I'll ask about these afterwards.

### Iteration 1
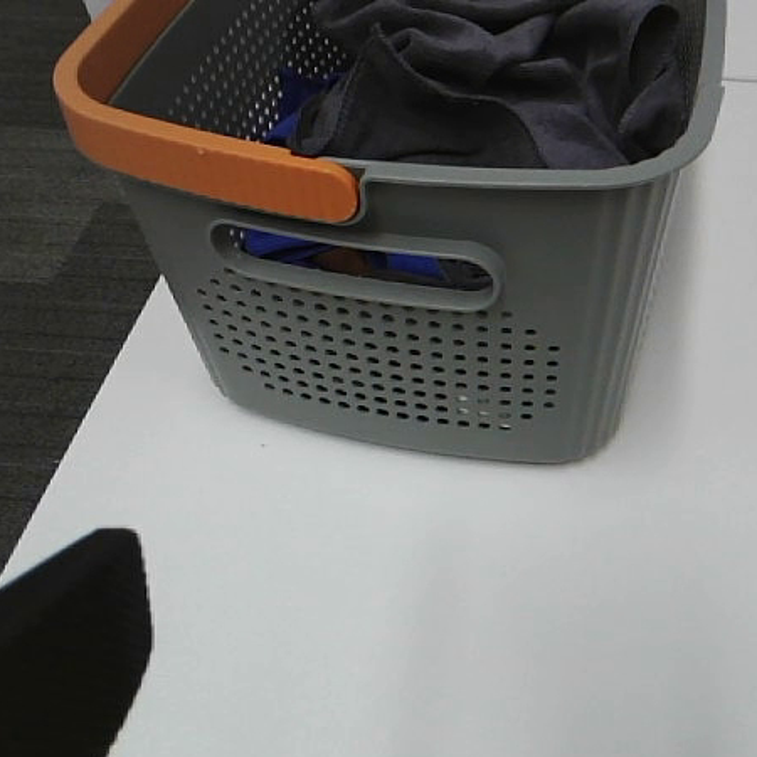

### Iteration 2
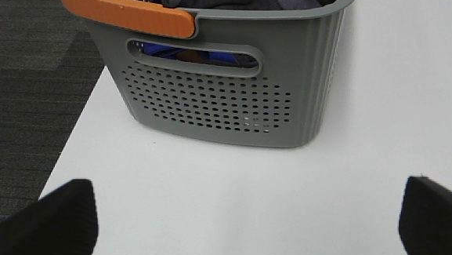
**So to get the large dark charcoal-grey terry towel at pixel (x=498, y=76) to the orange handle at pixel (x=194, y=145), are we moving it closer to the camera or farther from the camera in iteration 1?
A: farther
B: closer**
B

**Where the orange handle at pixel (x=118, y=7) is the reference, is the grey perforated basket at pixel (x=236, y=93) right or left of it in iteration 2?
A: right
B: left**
A

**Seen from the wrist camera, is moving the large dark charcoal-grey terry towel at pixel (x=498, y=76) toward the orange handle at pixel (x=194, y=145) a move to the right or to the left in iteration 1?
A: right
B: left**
B

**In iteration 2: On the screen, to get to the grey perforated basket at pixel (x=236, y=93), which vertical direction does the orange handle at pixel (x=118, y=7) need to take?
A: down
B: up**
A

